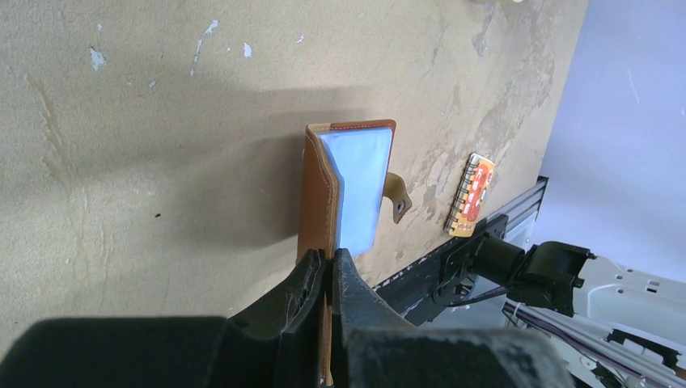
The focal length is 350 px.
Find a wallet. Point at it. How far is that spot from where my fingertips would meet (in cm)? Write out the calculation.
Where the fingertips would meet: pixel (330, 256), depth ~ 14.8 cm
Wallet: pixel (353, 141), depth ~ 21.0 cm
Forward = object depth - fingertip depth = 21.0 - 14.8 = 6.2 cm
Right of the fingertips ~ 1.1 cm
Down from the fingertips ~ -5.9 cm
Total distance = sqrt(forward**2 + right**2 + down**2) = sqrt(6.2**2 + 1.1**2 + (-5.9)**2) = 8.6 cm
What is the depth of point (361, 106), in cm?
26.7
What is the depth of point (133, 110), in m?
0.160
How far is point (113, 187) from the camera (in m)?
0.165
